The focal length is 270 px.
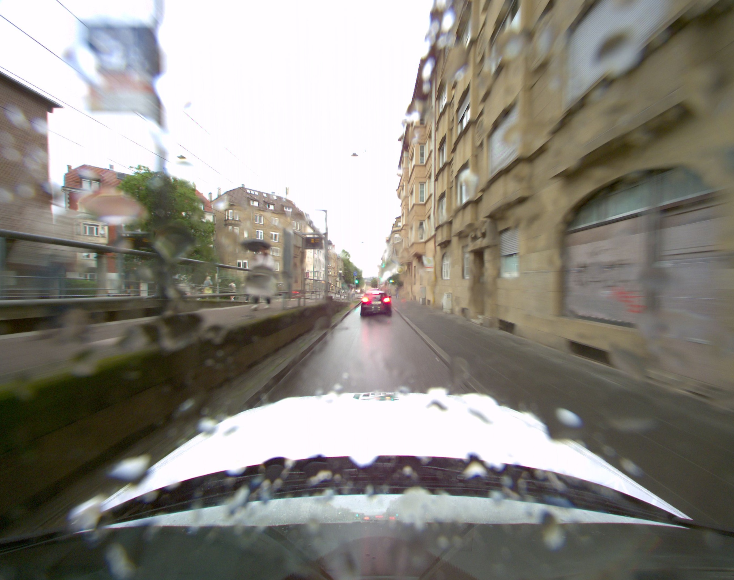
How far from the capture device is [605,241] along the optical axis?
17.3 feet

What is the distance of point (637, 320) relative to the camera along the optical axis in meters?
4.65

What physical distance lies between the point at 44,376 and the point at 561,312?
8.03 metres

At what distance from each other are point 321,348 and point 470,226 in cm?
810

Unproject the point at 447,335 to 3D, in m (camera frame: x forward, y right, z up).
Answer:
(8.21, 2.24, -1.38)

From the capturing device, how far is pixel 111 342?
287 centimetres

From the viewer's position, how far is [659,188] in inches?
170

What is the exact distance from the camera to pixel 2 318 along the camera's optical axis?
7.44 metres

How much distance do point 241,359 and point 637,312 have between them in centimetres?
663

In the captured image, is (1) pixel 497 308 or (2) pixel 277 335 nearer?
(2) pixel 277 335

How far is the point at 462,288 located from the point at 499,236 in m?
4.10

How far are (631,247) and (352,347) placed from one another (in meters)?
5.95

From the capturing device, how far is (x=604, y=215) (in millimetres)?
5328

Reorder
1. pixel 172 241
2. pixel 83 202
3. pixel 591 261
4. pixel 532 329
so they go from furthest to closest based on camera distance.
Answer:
1. pixel 532 329
2. pixel 591 261
3. pixel 83 202
4. pixel 172 241

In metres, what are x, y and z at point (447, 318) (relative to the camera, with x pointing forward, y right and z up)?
(12.72, 3.48, -1.37)

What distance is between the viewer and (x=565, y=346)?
6.08 meters

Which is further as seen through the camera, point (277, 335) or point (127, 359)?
point (277, 335)

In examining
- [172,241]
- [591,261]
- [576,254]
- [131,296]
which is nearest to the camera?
[131,296]

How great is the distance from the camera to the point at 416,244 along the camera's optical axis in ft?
75.8

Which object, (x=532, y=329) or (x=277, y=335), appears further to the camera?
(x=532, y=329)

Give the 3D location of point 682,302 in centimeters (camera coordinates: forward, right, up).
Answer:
(402, 454, -21)

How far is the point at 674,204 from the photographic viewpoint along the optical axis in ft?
13.3

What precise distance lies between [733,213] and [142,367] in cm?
648
